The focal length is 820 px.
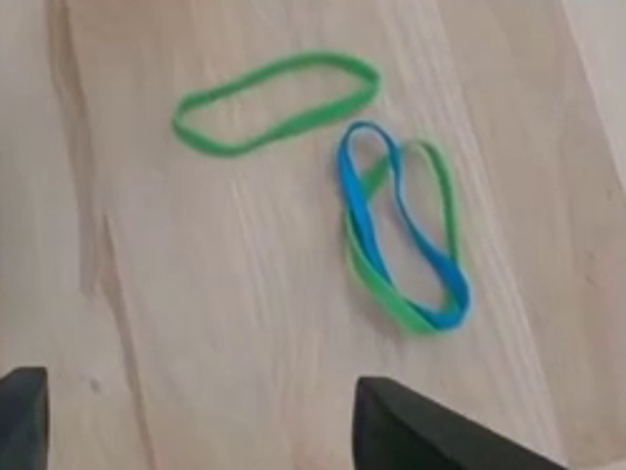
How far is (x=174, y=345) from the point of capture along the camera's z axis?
0.282 metres

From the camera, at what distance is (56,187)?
0.286 m

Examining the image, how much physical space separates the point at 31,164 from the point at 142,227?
47 mm

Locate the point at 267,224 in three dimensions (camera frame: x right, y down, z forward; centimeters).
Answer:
(-1.7, -0.3, 29.9)

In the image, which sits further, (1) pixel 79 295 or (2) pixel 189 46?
(2) pixel 189 46

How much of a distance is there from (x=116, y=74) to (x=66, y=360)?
0.109m

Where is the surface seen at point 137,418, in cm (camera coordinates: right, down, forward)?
(-6.1, 6.3, 27.4)

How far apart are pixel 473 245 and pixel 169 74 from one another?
12.7 cm

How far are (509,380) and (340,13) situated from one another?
14.8 cm

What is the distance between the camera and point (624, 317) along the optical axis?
318mm

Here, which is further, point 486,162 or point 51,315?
point 486,162

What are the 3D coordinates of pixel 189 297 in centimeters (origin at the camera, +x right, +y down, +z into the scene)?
(-4.4, 2.2, 28.7)

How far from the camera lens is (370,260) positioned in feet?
0.986

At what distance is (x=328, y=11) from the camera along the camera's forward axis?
1.057 ft

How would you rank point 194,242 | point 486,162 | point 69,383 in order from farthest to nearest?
point 486,162, point 194,242, point 69,383

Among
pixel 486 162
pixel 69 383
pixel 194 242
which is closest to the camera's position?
pixel 69 383

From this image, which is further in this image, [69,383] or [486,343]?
[486,343]

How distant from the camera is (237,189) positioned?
11.78 inches

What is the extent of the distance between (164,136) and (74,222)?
0.046 metres

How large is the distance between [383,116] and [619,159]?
88 mm

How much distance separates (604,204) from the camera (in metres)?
0.326

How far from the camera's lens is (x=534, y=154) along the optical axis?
325 mm

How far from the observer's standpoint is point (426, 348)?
0.301 m
